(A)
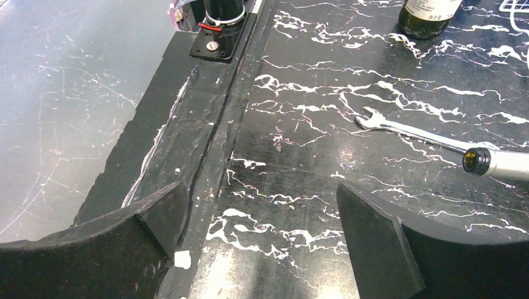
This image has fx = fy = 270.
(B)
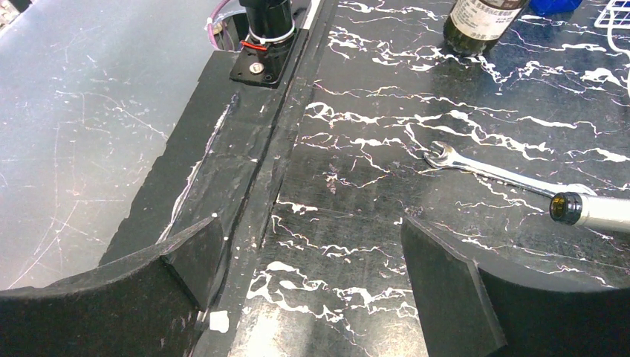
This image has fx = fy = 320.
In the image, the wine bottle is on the right.
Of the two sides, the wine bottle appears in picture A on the right.
